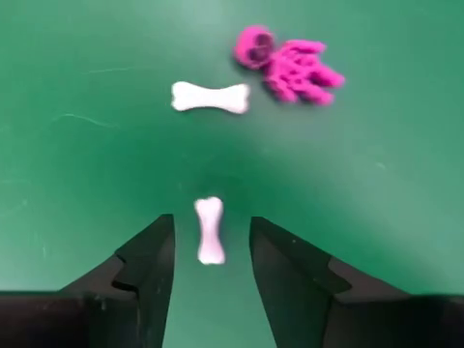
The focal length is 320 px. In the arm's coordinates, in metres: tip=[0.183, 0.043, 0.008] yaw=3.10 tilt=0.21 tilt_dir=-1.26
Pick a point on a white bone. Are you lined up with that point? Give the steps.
White bone: at (210, 230)
Going straight down, the gripper lands at: (216, 224)
Error right in the picture: about -0.002 m
Error up in the picture: about -0.002 m
Picture right, in the arm's axes = (cos(yaw), sin(yaw)) = (cos(3.10), sin(3.10)) = (-0.999, 0.042)
Picture up, in the arm's axes = (-sin(yaw), cos(yaw)) = (-0.042, -0.999)
Move = error right * picture right + error up * picture up = -0.002 * (-0.999, 0.042) + (-0.002) * (-0.042, -0.999) = (0.002, 0.002) m
Goal = tip + move = (0.183, 0.043) + (0.002, 0.002) = (0.185, 0.045) m
Length of the move = sqrt(0.002^2 + 0.002^2) = 0.003 m
Lined up (within 0.02 m)? 0.003 < 0.02, so yes
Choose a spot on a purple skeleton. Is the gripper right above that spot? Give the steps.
Purple skeleton: at (288, 66)
Going straight down, the gripper lands at: (216, 224)
Error right in the picture: about 0.022 m
Error up in the picture: about 0.053 m
Picture right, in the arm's axes = (cos(yaw), sin(yaw)) = (cos(3.10), sin(3.10)) = (-0.999, 0.042)
Picture up, in the arm's axes = (-sin(yaw), cos(yaw)) = (-0.042, -0.999)
Move = error right * picture right + error up * picture up = 0.022 * (-0.999, 0.042) + 0.053 * (-0.042, -0.999) = (-0.024, -0.052) m
Goal = tip + move = (0.183, 0.043) + (-0.024, -0.052) = (0.159, -0.009) m
Length of the move = sqrt((-0.024)^2 + (-0.052)^2) = 0.057 m
Lined up (within 0.02 m)? 0.057 >= 0.02, so no
